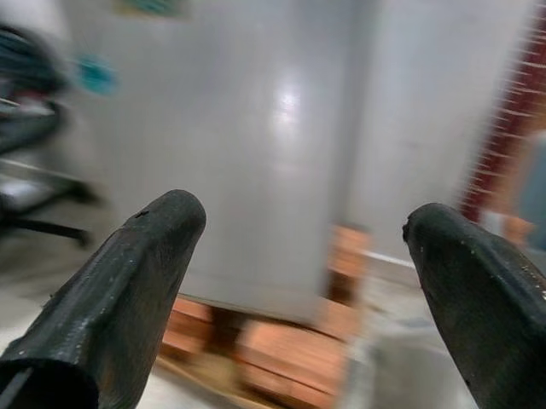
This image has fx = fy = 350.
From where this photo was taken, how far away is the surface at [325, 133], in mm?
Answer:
That's 482 mm.
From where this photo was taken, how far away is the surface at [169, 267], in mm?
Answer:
That's 80 mm.
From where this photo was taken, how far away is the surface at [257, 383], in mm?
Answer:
That's 751 mm.
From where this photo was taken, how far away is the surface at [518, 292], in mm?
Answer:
That's 62 mm.
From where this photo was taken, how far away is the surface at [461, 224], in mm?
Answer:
That's 82 mm.
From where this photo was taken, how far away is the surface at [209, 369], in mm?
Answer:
That's 853 mm.
